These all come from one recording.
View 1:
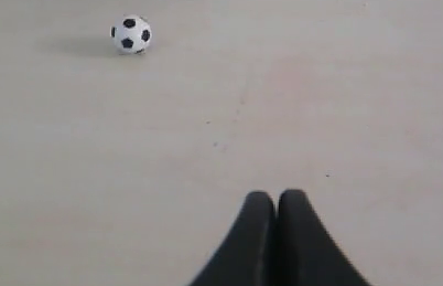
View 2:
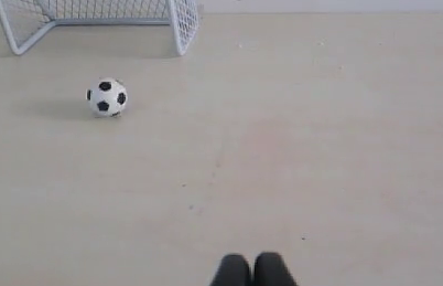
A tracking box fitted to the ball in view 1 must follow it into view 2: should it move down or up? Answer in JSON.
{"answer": "down"}

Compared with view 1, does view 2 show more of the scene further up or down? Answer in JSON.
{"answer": "up"}

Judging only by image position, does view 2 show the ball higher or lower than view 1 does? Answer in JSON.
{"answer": "lower"}

